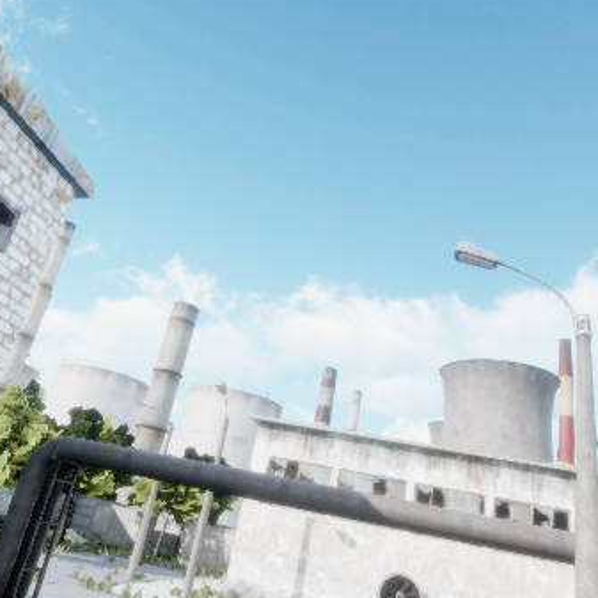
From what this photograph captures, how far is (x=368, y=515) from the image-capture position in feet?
42.8

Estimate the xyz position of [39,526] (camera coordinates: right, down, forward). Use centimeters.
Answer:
(-684, 593, 1509)

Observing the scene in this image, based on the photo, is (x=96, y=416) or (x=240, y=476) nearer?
(x=240, y=476)

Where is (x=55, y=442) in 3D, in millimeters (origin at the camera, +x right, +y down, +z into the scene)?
(-6340, 3693, 14804)

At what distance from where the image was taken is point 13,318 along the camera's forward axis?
1272 centimetres

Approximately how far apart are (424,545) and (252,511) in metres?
9.32

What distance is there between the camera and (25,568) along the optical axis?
554 inches

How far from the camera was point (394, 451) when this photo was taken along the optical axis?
3225cm

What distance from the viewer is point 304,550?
1219 inches

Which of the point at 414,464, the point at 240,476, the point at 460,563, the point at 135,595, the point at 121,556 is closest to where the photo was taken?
the point at 240,476

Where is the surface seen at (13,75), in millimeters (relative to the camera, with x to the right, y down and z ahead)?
(-5903, -4630, 11337)

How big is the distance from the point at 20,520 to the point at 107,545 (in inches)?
1614

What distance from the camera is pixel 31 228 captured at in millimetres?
12897

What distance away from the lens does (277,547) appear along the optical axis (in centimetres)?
3121

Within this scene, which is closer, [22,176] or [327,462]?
[22,176]

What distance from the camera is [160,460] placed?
1421 centimetres

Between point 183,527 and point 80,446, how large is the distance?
4413 cm

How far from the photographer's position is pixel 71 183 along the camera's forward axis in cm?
1400

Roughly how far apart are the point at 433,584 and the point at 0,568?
22.3m

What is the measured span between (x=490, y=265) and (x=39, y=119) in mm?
10212

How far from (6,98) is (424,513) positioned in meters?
12.5

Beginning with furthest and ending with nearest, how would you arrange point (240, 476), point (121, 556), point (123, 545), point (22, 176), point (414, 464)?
point (123, 545) > point (121, 556) > point (414, 464) > point (240, 476) > point (22, 176)

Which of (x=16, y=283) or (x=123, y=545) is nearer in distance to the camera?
(x=16, y=283)
